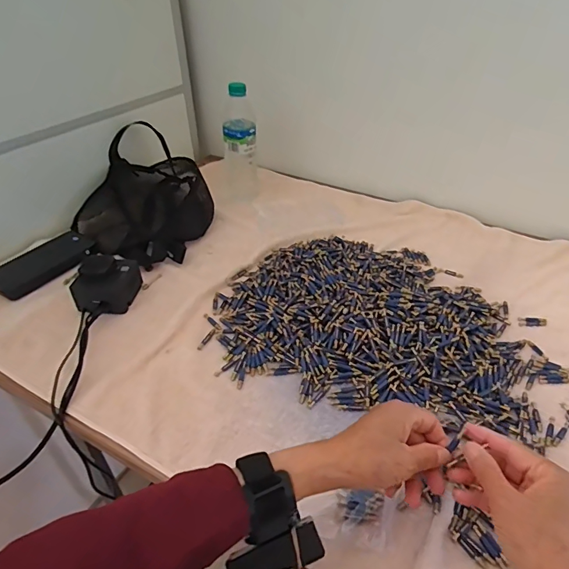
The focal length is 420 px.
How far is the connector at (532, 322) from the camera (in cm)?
61.7
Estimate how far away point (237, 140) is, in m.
0.803
